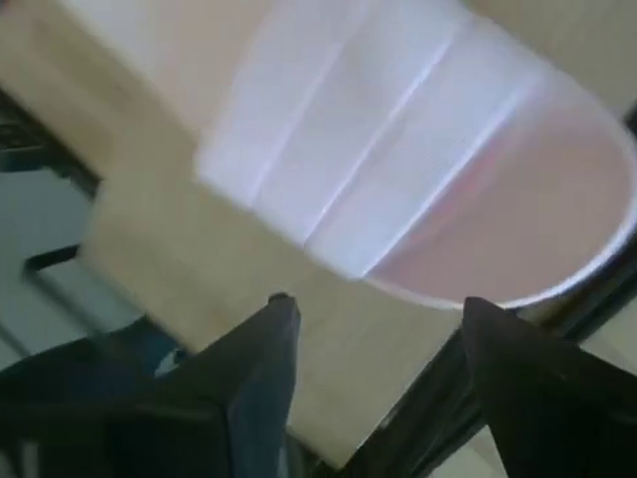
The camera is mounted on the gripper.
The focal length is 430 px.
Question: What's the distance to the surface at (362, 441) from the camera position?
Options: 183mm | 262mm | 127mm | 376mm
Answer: 376mm

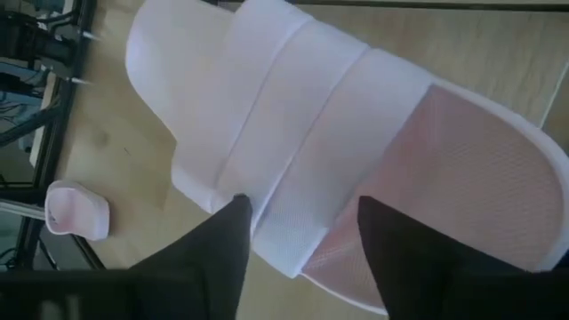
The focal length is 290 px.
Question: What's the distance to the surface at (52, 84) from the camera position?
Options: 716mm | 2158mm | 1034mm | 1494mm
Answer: 716mm

